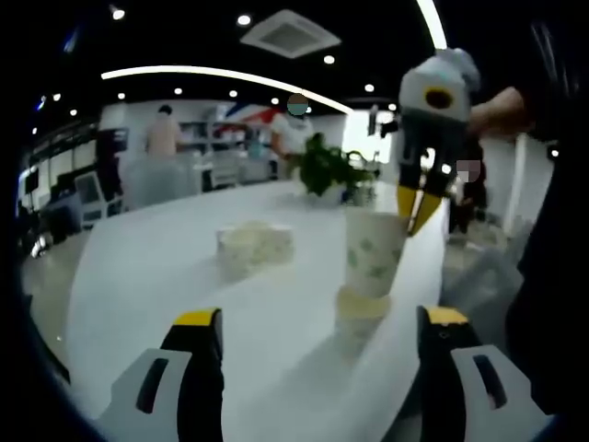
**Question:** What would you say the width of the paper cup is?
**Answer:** 5.6 centimeters

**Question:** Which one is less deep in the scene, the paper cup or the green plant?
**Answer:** The paper cup

